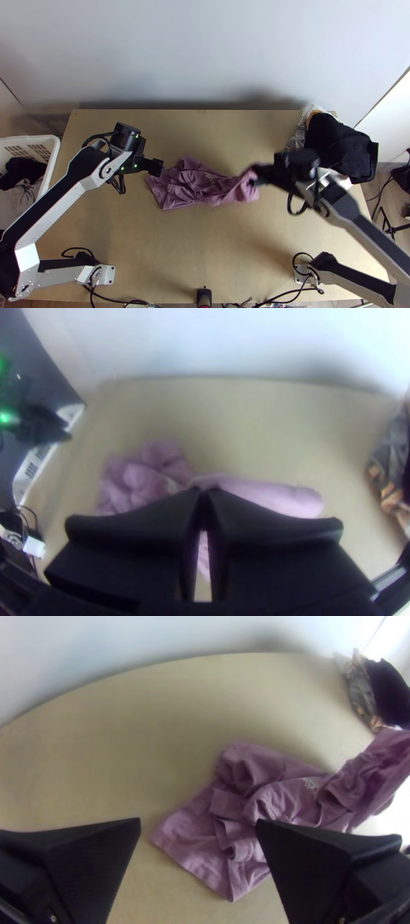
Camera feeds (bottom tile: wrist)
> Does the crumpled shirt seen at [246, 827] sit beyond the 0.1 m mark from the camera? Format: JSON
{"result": true}
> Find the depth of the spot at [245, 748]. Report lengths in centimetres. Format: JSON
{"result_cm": 30.6}
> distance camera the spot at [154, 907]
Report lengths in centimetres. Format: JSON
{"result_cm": 22.2}
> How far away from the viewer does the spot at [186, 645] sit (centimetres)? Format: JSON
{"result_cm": 48.2}
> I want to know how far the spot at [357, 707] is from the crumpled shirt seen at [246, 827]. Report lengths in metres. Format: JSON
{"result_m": 0.466}
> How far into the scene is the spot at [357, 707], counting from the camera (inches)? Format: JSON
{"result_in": 15.8}
